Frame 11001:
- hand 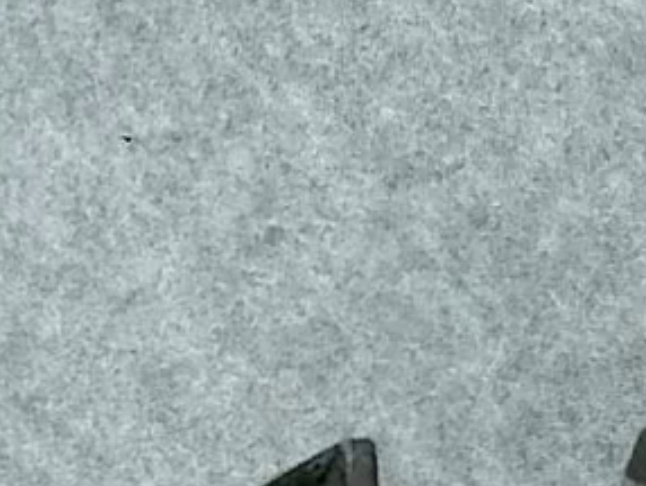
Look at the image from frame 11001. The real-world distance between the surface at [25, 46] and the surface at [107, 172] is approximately 1.7 in.
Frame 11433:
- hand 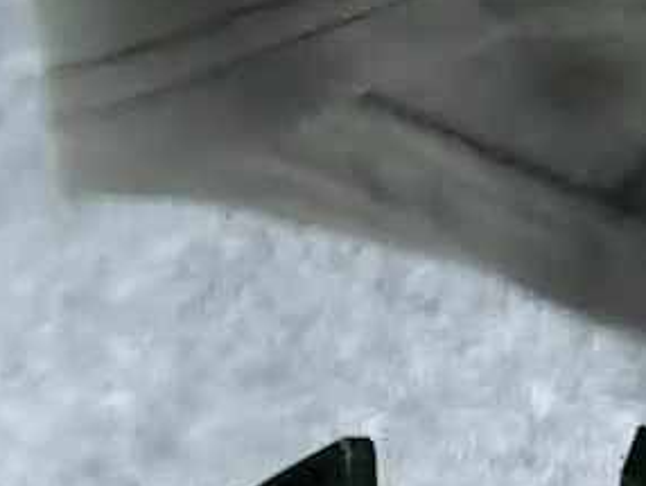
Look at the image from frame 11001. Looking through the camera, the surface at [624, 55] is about 10.2 in away.
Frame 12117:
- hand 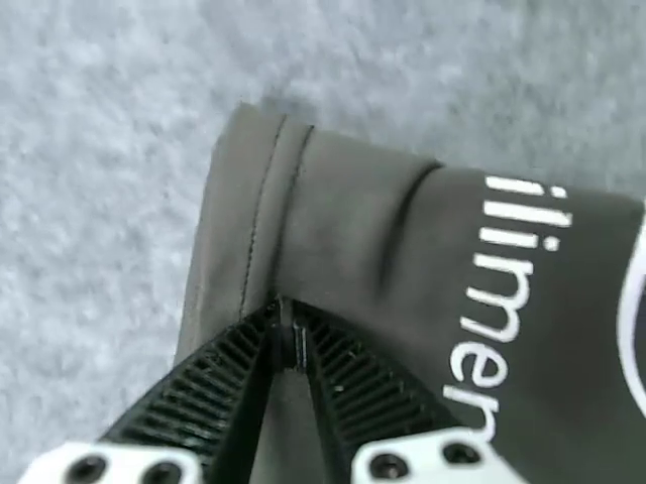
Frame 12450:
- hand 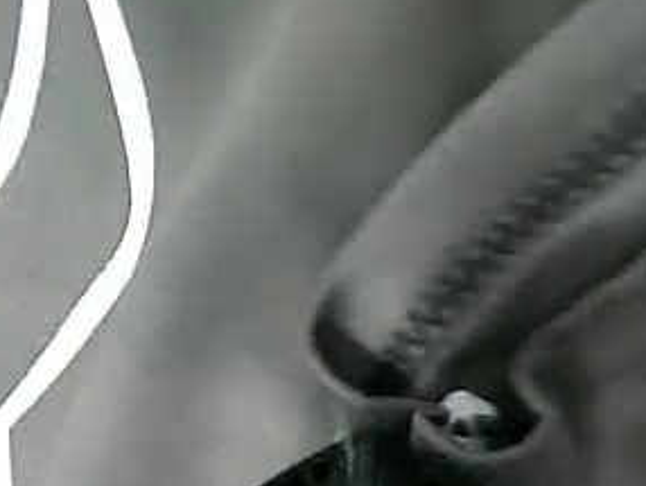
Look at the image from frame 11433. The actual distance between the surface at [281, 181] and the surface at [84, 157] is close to 1.3 in.
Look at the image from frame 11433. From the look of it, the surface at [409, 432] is 7.9 in from the camera.
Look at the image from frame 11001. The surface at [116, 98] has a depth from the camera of 11.6 in.
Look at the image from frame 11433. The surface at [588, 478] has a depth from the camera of 8.1 in.
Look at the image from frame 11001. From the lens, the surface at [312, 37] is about 11.1 in away.
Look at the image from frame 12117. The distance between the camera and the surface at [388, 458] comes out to 2.9 in.
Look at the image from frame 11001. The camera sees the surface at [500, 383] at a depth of 10.2 in.
